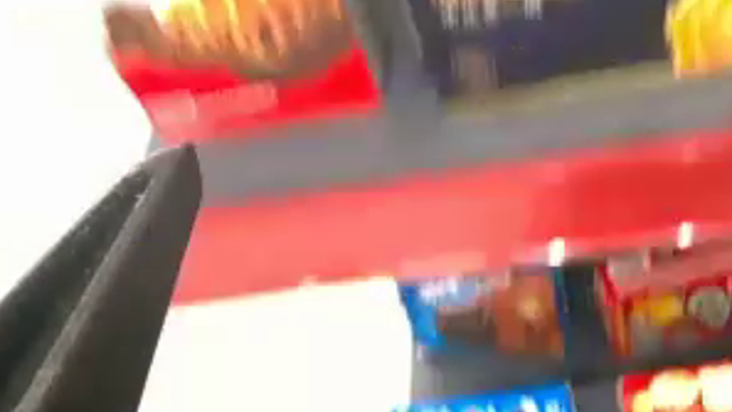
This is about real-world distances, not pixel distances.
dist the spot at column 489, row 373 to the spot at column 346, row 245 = 35.9 cm
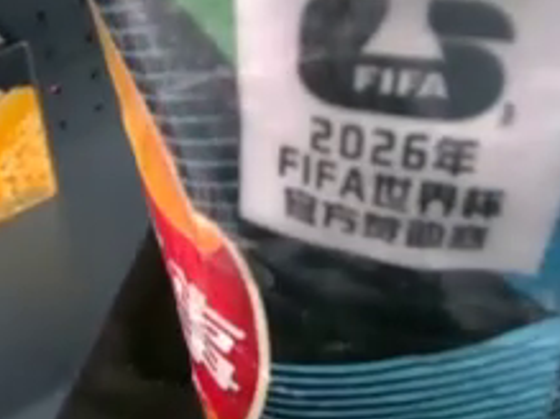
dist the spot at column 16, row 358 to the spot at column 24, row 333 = 1.6 cm
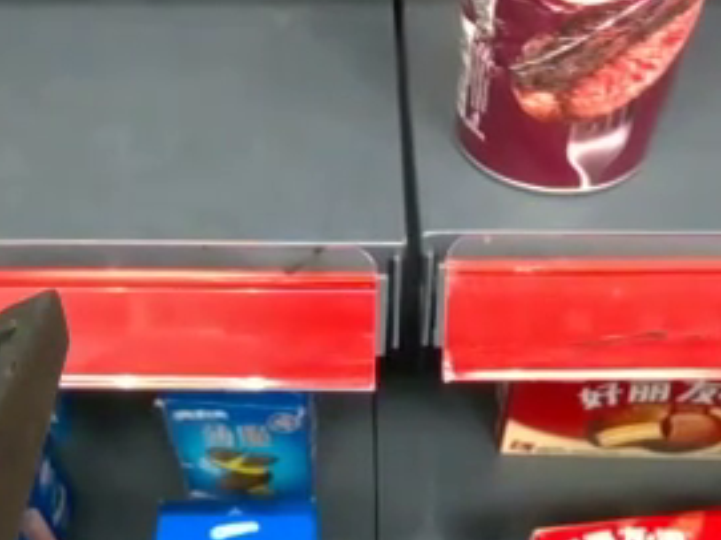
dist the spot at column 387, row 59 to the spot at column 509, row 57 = 10.0 cm
